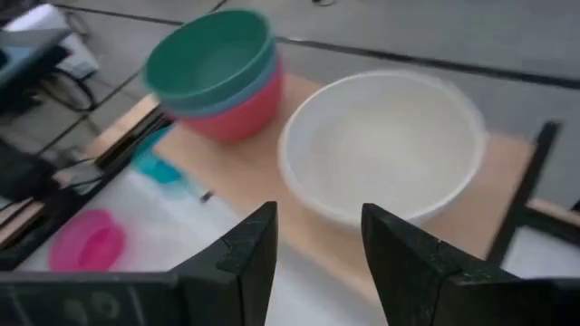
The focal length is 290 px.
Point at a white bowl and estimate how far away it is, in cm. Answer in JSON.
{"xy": [383, 136], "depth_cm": 27.6}
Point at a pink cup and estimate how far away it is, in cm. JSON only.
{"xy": [89, 243], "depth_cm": 53.8}
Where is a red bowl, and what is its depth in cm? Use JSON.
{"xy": [232, 125], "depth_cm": 32.0}
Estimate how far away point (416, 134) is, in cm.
26.0
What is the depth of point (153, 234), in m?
0.526
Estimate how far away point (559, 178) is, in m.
1.135
